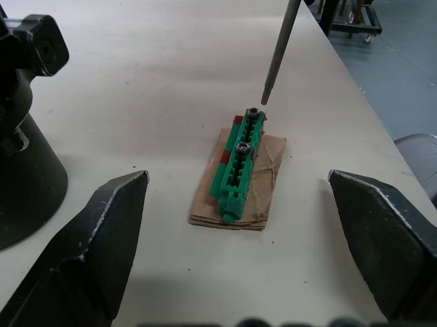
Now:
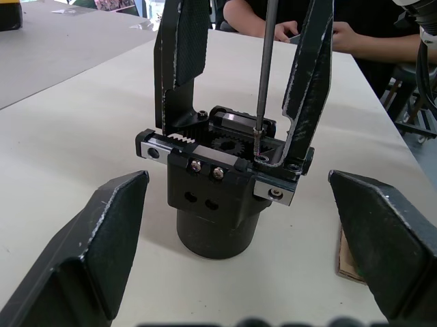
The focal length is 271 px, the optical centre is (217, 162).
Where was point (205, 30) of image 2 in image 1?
out of view
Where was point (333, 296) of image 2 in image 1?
[174, 264]
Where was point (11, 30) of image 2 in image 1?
out of view
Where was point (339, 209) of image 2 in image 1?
on the gripper
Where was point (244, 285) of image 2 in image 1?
hidden
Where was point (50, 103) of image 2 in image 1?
out of view
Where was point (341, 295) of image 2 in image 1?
[187, 259]
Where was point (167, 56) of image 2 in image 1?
moved
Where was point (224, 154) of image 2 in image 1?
moved
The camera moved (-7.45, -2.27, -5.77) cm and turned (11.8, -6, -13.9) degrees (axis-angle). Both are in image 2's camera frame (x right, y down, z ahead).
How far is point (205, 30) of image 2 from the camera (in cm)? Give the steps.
In image 1: out of view, so can't triangulate
Depth by eye ≈ 11.5 cm
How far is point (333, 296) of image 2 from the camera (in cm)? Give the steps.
In image 1: (174, 264)
Lens distortion: small
With the camera's turn undone = (174, 264) rotated by (-11.8, 6, 13.9) degrees = (167, 320)
Parallax in x = 167 - 333 = -166 px
Pixels from centre = 167 - 217 = -50 px
Depth = (focal length * move right - pixels from centre * move ahead) / parallax = (271 * (-7.45) - (-50) * (-5.77)) / (-166) = (-2018.95 - 288.5) / (-166) = -2307.45 / (-166) = 13.9 cm
